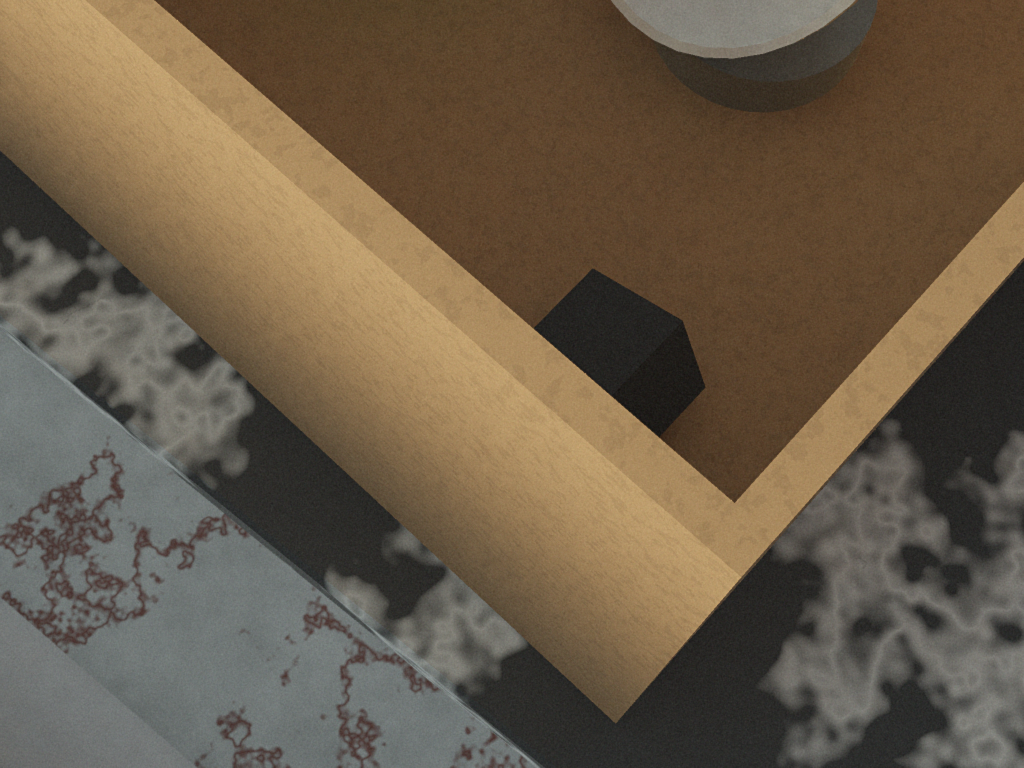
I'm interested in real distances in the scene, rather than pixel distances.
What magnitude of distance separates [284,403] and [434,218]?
8.0 cm

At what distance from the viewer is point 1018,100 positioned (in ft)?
1.493

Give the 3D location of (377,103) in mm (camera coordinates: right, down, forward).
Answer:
(-43, -90, 453)

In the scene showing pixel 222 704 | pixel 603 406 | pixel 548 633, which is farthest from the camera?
pixel 222 704

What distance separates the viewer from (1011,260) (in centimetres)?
20.1

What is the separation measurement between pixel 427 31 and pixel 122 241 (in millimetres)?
129

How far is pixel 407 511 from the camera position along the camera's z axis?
382mm

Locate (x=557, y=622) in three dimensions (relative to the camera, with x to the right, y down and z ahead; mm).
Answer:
(11, 57, 334)

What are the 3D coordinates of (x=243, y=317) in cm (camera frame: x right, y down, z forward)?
(-6.4, -1.6, 33.7)

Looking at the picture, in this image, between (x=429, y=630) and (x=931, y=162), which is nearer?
(x=429, y=630)

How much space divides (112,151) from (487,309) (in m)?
0.133

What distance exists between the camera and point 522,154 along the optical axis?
448 mm

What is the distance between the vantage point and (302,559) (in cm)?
41.0

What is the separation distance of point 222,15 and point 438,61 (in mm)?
73

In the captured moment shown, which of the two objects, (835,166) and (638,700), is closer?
(638,700)

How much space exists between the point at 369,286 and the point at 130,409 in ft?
0.745

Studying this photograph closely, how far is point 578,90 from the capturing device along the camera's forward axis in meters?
0.455

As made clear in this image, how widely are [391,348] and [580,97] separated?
0.235 metres

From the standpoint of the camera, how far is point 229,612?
1.090m

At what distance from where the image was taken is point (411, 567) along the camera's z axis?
0.409 metres

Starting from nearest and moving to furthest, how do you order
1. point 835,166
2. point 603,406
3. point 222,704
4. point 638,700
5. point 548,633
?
point 603,406, point 548,633, point 638,700, point 835,166, point 222,704

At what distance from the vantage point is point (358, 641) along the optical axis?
42.68 inches

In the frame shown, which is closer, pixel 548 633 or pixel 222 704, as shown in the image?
pixel 548 633
